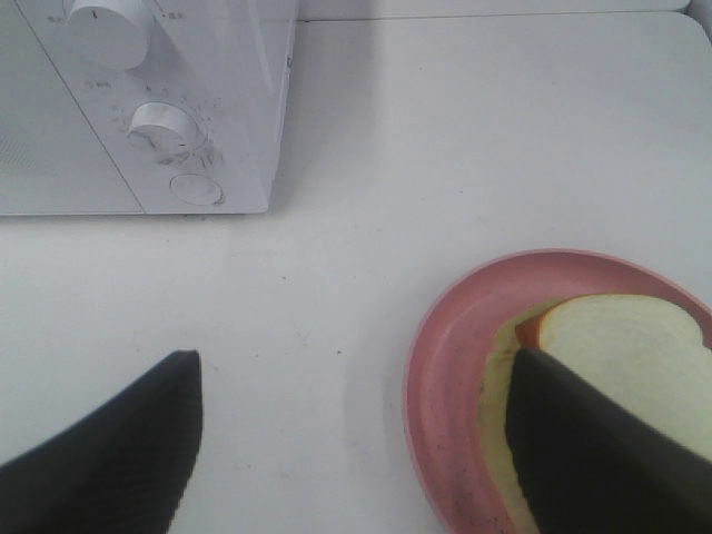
### am i left of the pink plate @ [429, 378]
Yep

### Is the sandwich @ [623, 345] positioned to the left or right of the gripper in this frame?
Right, judging by the image.

### Estimate the distance from the camera to the sandwich @ [623, 345]. Answer in millimeters.
The sandwich @ [623, 345] sits about 309 millimeters away.

